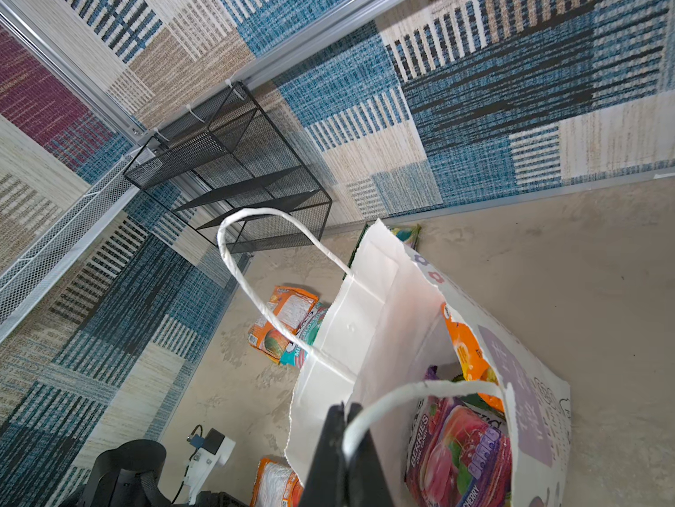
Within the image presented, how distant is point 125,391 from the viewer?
715mm

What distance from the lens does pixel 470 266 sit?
0.52 meters

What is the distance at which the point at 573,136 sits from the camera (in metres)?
0.48

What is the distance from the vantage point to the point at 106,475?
336 mm

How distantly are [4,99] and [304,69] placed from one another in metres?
0.59

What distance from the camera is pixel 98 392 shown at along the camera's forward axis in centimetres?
67.7

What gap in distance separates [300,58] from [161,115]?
1.388 feet

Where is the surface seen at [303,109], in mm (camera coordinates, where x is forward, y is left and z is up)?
(594, 66, 264)

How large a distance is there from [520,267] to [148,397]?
0.86 m

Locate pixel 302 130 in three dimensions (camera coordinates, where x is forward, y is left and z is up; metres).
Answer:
(0.632, 0.073, 0.239)

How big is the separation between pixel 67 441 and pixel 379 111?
0.88 m

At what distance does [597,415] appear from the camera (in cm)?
33.0

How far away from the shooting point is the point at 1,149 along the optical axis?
589 millimetres

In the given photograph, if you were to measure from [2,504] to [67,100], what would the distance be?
2.442 feet

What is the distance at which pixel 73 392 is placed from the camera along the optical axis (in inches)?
25.34

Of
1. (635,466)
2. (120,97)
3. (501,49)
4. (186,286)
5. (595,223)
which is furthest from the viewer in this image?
(186,286)

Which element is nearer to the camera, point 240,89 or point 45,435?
point 240,89

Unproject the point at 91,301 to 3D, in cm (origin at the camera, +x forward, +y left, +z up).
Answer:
(68.0, 54.4, -9.8)

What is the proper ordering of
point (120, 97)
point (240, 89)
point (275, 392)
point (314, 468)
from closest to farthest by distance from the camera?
point (314, 468) → point (240, 89) → point (275, 392) → point (120, 97)

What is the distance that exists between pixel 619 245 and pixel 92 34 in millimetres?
963

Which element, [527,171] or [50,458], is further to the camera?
[50,458]

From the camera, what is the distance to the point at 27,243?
0.61 m
